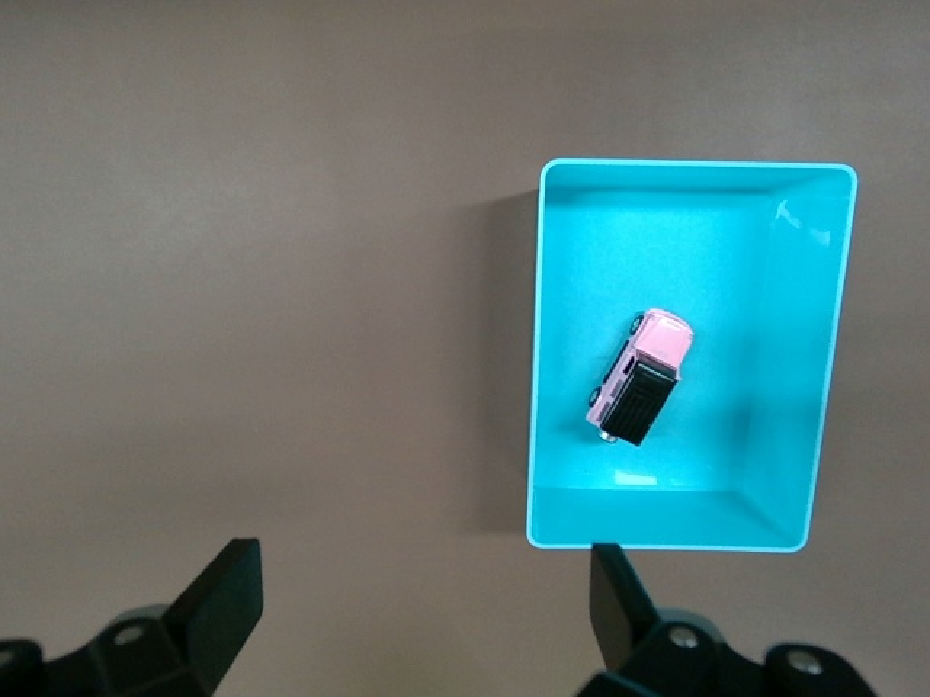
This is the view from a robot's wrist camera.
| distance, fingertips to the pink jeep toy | 37 centimeters |
